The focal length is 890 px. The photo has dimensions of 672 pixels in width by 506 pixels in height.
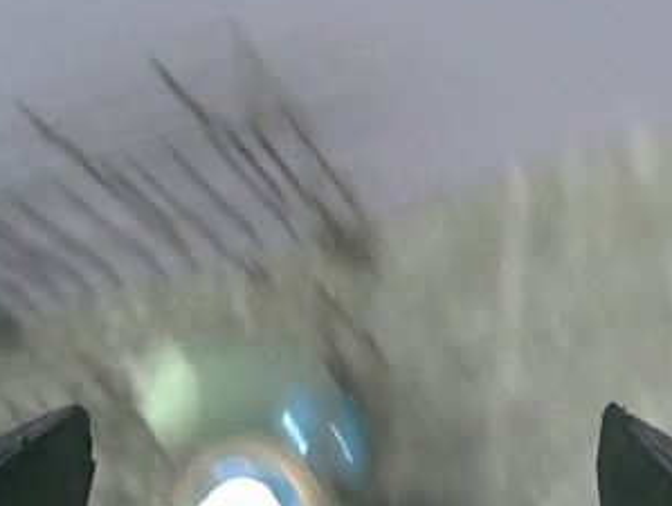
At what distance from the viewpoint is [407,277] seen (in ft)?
2.165

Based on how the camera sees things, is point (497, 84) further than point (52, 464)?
Yes

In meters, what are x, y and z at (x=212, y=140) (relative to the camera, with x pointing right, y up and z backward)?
(-0.080, 0.072, -0.585)

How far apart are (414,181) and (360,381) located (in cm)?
15.3

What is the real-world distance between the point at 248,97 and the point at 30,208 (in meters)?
0.193

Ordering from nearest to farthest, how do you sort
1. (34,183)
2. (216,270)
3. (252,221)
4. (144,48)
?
(144,48) → (34,183) → (252,221) → (216,270)

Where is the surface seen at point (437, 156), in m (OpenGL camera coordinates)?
(0.073, 0.068, -0.638)

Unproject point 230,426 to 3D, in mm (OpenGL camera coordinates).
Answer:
(-60, -99, -503)

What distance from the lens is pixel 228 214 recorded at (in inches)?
26.02

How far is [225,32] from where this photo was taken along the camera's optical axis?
0.511 meters

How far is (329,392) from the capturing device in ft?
1.615

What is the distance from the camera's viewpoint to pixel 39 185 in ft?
2.014

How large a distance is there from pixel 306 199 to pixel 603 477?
1.693ft

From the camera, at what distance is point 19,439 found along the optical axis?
0.127 meters

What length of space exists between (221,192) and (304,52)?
143mm

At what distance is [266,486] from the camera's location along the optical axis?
43.6cm

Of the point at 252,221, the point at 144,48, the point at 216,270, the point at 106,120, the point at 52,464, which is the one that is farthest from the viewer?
the point at 216,270

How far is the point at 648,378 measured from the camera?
1.828 ft

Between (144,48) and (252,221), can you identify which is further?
(252,221)

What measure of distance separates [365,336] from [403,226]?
3.68 inches

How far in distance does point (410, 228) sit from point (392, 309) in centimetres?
6.8

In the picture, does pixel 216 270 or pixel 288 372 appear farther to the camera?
pixel 216 270

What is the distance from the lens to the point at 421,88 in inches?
22.48
